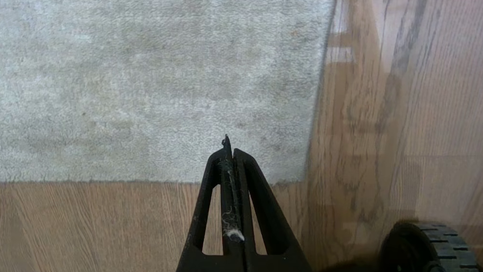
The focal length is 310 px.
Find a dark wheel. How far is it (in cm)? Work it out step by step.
Position in the image: (421, 243)
Edge pixels: (379, 254), (471, 251)
Span in pixels = sqrt((471 - 379)^2 + (254 - 251)^2) = 92 px
Actual span: about 13.6 cm
Distance from the camera = focal length * actual span / span in pixels = 310 * 13.6 / 92 = 45.8 cm
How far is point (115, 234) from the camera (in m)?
0.554
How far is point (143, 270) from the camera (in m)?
0.586
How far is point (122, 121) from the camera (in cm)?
45.8
